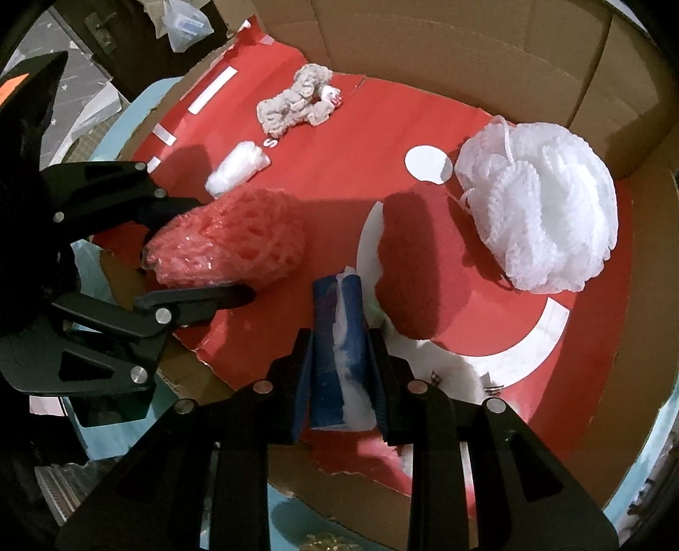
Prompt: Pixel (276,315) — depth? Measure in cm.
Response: Estimated at 14.1 centimetres.

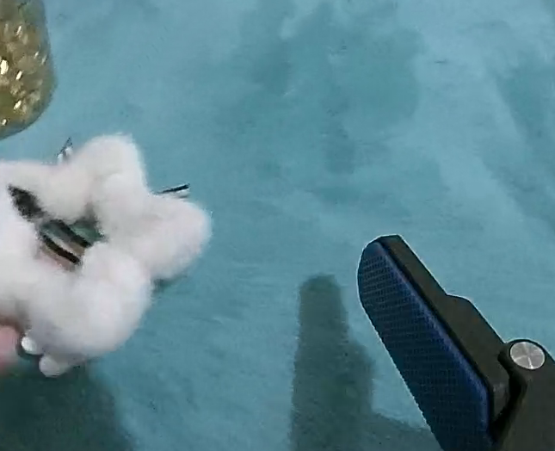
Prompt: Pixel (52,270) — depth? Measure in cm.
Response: Estimated at 11.3 centimetres.

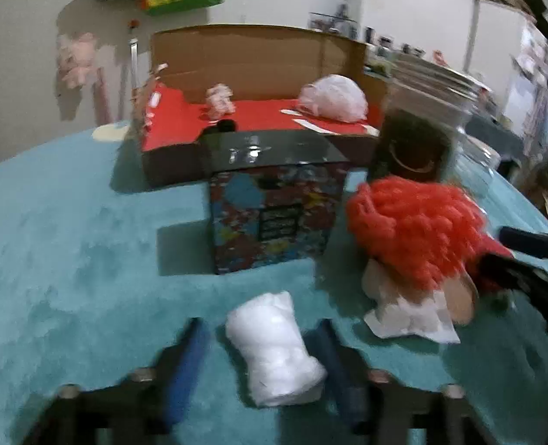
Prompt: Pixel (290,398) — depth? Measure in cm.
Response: Estimated at 8.6 centimetres.

